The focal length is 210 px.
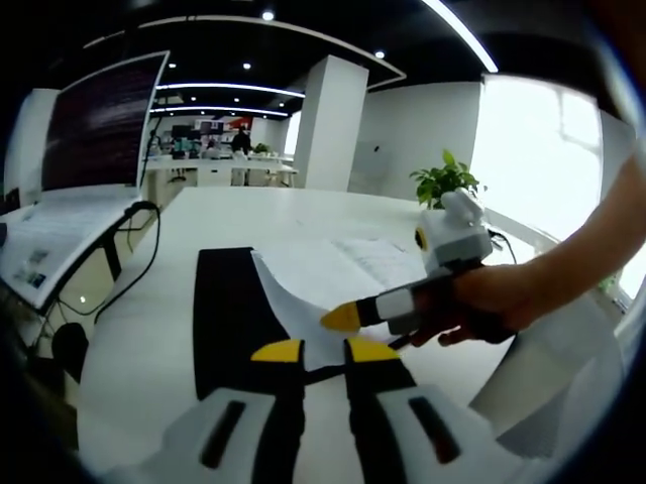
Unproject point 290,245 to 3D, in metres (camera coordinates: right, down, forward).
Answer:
(-0.079, 0.009, 0.474)

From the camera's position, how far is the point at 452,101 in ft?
6.941

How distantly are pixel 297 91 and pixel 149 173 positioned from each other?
13.056 feet

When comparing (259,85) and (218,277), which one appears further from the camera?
(259,85)

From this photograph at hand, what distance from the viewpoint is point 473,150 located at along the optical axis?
2.025 metres

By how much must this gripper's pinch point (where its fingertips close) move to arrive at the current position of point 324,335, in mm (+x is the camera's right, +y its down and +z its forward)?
(-5, 56, 126)

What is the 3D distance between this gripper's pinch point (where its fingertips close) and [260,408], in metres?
0.070

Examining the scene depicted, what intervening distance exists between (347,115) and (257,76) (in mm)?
2961

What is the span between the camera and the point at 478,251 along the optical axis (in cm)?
15.3

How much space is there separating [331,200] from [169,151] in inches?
215.86

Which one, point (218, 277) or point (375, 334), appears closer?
point (375, 334)

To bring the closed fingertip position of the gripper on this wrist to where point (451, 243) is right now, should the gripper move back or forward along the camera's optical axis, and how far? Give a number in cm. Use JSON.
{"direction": "forward", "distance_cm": 4.6}

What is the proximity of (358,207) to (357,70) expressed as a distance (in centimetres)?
289.7

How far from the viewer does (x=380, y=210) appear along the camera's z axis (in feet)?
3.337

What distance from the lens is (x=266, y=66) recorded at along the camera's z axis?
3.201m

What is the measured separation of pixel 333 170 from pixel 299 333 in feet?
9.991

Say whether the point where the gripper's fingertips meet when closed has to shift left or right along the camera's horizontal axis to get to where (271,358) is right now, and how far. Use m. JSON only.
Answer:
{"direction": "left", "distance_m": 0.029}

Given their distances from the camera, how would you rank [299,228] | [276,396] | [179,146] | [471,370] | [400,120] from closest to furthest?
[276,396], [471,370], [299,228], [400,120], [179,146]

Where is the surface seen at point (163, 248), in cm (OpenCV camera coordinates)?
(-34.8, 1.5, 35.8)

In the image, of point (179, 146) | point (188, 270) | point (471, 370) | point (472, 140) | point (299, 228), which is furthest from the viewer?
point (179, 146)

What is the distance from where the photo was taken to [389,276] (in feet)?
1.291

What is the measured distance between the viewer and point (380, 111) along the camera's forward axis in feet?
11.074

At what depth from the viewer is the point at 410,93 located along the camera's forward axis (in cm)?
273.1

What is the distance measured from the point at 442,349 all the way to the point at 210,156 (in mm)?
4337

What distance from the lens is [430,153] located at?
2.600 meters

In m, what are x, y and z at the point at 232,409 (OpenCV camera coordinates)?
(-0.029, 0.053, 0.047)

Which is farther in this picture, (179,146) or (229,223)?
(179,146)
